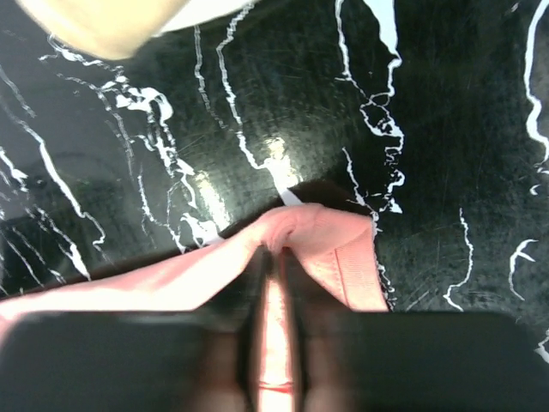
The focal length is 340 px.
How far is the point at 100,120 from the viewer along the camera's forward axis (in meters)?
0.170

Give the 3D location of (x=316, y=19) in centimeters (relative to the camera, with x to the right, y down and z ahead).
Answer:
(1.3, -6.4, 11.3)

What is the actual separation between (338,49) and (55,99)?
150 millimetres

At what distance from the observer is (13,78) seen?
179 mm

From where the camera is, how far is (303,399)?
0.071 metres

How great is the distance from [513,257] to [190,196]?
14.3 cm

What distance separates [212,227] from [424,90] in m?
0.115

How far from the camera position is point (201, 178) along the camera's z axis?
0.534ft

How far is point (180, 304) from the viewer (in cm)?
18.6

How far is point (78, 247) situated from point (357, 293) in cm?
19.1

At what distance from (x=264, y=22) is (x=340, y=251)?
95mm

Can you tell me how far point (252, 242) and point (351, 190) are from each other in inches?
2.03

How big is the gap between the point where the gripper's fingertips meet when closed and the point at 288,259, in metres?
0.025

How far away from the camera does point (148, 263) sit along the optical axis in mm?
208

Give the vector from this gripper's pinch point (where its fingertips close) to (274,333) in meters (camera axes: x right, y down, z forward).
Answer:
(0.000, 0.044, 0.023)

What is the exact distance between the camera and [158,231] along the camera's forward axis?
0.628 feet

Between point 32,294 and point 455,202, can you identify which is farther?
point 32,294

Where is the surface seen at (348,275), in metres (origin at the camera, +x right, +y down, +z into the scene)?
(0.032, 0.029, 0.151)

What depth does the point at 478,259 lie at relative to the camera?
0.130m

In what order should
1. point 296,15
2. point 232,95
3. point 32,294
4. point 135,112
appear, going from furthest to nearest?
point 32,294 → point 135,112 → point 232,95 → point 296,15

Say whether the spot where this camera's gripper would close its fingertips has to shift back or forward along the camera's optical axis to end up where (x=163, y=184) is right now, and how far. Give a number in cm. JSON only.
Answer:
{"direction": "forward", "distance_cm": 2.5}

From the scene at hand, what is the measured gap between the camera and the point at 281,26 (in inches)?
4.65

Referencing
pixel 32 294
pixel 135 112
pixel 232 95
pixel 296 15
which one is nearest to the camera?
pixel 296 15

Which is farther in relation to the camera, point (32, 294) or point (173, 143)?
point (32, 294)

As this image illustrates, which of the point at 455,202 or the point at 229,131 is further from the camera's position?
the point at 229,131

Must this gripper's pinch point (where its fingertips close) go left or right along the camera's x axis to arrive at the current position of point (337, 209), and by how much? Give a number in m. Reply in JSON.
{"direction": "right", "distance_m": 0.027}

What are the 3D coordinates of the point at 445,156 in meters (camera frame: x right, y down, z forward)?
(0.059, -0.019, 0.117)
